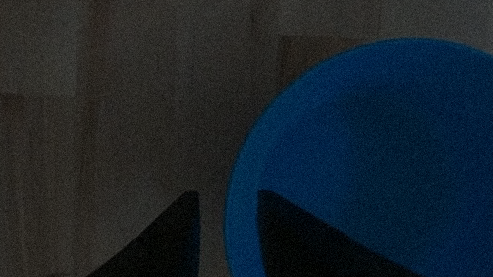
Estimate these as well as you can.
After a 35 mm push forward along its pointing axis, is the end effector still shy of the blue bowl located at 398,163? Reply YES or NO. YES.
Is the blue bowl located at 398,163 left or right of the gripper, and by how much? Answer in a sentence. The left/right gap between the gripper fingers and the blue bowl located at 398,163 measures 83 mm right.
